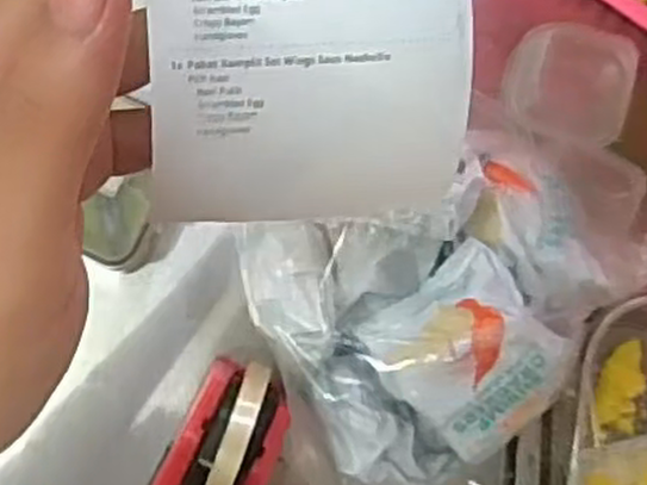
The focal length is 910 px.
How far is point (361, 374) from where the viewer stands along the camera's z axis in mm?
538

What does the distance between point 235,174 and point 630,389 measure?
0.458 meters

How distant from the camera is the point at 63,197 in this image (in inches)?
6.04

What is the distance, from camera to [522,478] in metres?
0.600

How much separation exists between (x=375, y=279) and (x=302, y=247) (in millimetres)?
48

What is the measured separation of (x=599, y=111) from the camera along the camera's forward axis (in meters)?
0.660

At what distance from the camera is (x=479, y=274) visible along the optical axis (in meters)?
0.495

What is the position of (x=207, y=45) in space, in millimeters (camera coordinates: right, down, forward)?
(-27, -46, 205)

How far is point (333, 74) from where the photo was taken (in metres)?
0.215

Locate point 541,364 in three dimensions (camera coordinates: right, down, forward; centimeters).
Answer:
(10.6, 5.8, 48.6)

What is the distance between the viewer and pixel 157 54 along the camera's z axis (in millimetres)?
202

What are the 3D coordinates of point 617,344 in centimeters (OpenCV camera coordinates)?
(17.9, 6.0, 60.8)

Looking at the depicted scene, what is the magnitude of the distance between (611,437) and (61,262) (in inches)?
20.25

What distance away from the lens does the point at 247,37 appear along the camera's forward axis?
0.678 feet

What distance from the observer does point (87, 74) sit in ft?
0.482
